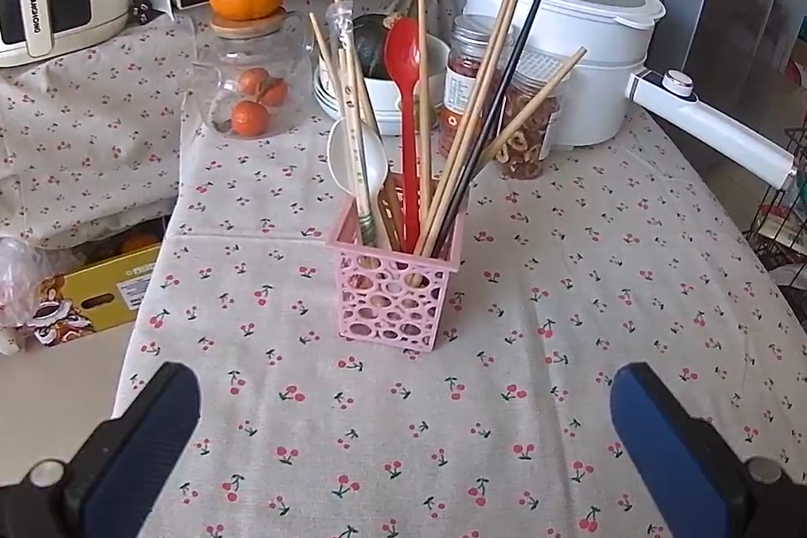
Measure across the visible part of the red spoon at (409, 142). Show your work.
True size ~ 14.3 cm
Edge pixels: (398, 19), (418, 235)
Size in the image = sqrt((418 - 398)**2 + (235 - 19)**2) = 217 px
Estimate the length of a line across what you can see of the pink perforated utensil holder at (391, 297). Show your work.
True size ~ 6.8 cm
Edge pixels: (336, 268), (448, 282)
Size in the image = sqrt((448 - 336)**2 + (282 - 268)**2) = 113 px
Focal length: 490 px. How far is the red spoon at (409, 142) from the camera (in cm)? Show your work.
Distance = focal length * true size / size in the image = 490 * 14.3 / 217 = 32.3 cm
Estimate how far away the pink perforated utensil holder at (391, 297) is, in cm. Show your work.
Distance = focal length * true size / size in the image = 490 * 6.8 / 113 = 29.5 cm
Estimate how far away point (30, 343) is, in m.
0.621
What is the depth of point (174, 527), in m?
0.230
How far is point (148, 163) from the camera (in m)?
0.625
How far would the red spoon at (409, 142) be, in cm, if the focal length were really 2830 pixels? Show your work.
Distance = focal length * true size / size in the image = 2830 * 14.3 / 217 = 186.5 cm
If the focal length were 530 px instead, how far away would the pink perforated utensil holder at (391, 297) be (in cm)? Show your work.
Distance = focal length * true size / size in the image = 530 * 6.8 / 113 = 31.9 cm
